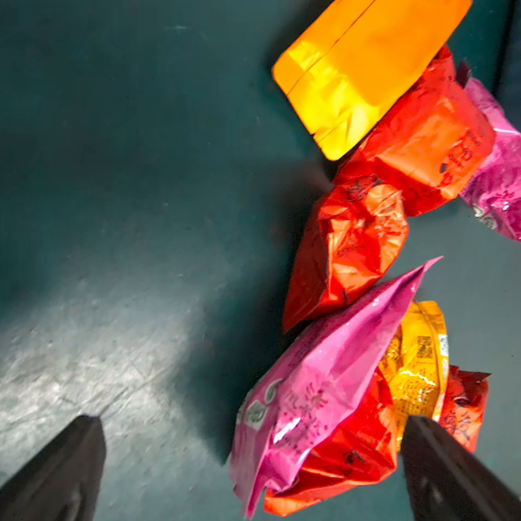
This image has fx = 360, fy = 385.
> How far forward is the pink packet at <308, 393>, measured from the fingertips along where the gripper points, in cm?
4.4 centimetres
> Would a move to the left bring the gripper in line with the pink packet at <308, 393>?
no
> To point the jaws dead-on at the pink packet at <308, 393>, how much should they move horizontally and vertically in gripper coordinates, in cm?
2.1 centimetres right, 3.3 centimetres down
